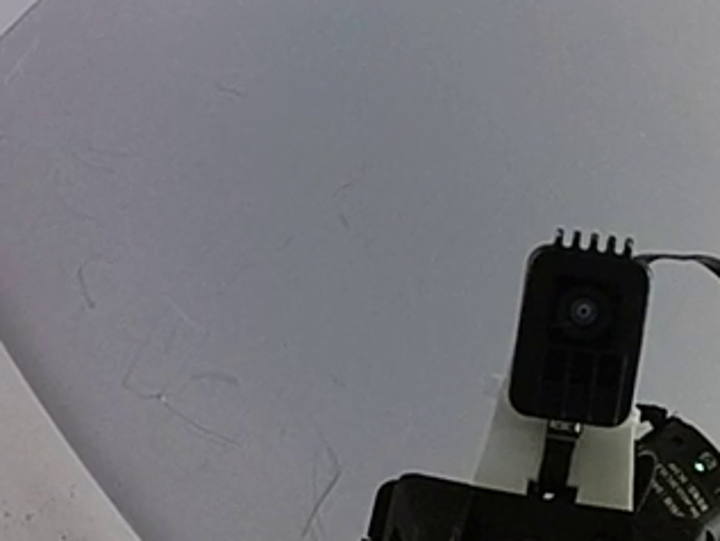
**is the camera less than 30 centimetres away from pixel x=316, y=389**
No.

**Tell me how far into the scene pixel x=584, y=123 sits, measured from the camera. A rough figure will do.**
Roughly 73 centimetres.

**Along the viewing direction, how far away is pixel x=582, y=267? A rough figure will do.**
21 centimetres.

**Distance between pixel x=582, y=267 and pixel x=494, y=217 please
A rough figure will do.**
Looks like 55 centimetres.

